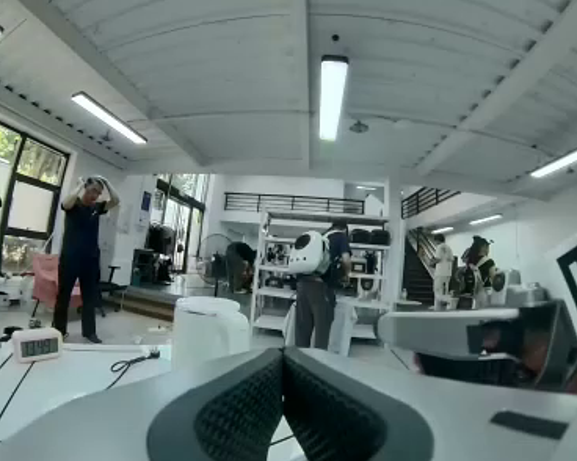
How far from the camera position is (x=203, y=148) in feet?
12.327

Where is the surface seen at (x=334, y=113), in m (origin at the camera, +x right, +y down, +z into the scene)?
(0.439, -1.104, 2.093)

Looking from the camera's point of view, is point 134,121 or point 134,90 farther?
point 134,121

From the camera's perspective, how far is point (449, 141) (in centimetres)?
273.7

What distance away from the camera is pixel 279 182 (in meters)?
5.498

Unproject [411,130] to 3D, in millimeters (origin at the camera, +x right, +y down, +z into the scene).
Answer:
(1601, -1301, 2775)

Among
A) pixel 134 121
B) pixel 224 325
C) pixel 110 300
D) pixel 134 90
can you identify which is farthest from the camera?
pixel 110 300

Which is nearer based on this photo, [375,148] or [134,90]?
[134,90]

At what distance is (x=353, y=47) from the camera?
1676 mm

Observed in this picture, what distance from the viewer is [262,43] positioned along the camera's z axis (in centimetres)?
169.3

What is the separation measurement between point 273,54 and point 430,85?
1524 mm

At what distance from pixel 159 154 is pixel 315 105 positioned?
10.464 feet

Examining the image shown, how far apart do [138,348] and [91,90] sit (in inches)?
125.75

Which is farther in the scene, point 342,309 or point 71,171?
point 71,171

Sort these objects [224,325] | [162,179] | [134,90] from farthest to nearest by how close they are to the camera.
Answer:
1. [162,179]
2. [134,90]
3. [224,325]

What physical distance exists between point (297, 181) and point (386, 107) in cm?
322.7

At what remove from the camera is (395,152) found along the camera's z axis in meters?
3.404

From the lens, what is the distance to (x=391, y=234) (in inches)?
140.45

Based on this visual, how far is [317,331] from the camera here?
6.526 feet

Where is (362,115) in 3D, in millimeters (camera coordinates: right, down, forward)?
(889, -1376, 2611)

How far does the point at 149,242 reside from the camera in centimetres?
503.0

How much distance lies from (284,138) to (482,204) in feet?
13.872

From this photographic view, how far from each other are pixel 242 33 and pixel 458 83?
203.2cm
